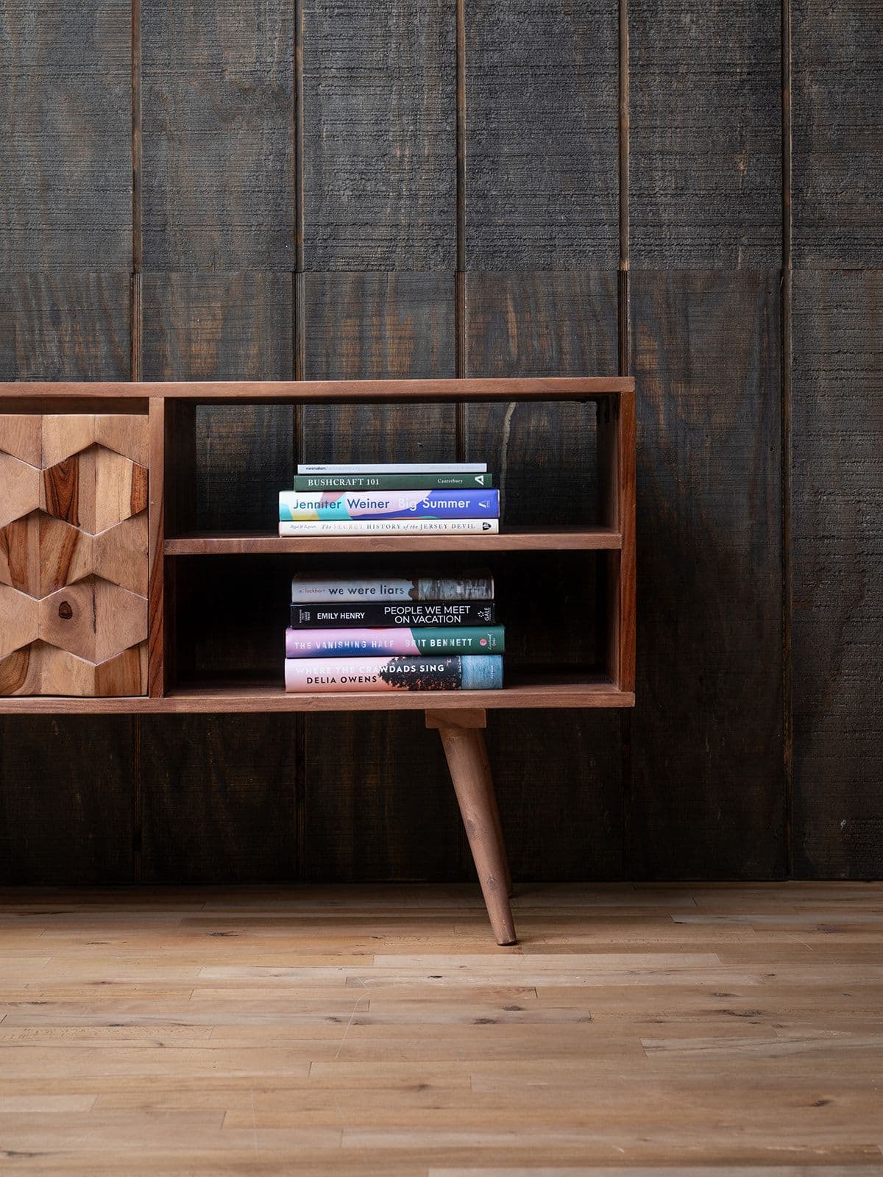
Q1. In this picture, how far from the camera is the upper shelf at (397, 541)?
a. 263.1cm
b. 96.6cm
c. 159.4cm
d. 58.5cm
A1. c

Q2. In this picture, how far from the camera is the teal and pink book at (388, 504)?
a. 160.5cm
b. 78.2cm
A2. a

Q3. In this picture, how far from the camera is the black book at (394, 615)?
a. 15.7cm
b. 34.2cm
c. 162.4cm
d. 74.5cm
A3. c

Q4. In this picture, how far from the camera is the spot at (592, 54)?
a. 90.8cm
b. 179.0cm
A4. b

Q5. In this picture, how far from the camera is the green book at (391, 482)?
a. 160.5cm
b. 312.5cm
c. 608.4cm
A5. a

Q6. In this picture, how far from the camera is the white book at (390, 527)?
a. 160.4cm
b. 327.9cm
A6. a

